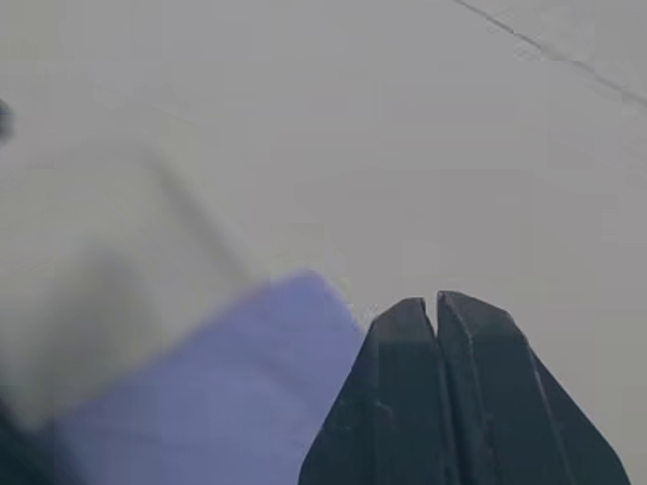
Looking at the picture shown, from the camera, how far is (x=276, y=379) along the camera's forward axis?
14.9 cm

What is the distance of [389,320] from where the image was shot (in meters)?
0.084

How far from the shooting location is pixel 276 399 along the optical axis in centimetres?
14.5

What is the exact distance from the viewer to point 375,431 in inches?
2.54

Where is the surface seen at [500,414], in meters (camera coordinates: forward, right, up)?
(0.065, 0.018, -0.017)

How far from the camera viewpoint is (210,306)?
0.175 meters

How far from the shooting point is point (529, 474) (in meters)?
0.060

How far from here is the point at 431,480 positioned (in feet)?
0.200

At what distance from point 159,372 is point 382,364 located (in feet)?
0.311

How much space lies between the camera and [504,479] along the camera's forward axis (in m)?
0.060

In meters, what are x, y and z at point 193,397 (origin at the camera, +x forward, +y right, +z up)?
(0.148, -0.028, -0.034)

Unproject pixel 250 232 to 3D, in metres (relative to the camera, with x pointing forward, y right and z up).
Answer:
(0.201, -0.021, 0.003)

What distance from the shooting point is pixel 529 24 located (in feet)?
0.989
